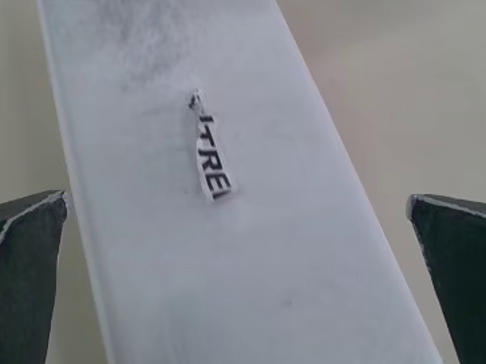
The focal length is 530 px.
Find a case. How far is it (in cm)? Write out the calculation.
Location: (233, 272)
Opposite edges: (82, 236), (357, 176)
Size in the image = √((357 − 82)² + (236 − 176)²) = 281 px
Actual size ≈ 9.7 cm
Depth = focal length × actual size / size in the image = 530 × 9.7 / 281 = 18.3 cm
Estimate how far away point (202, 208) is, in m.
0.183
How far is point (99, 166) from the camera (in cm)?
19.0
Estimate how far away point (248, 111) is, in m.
0.200
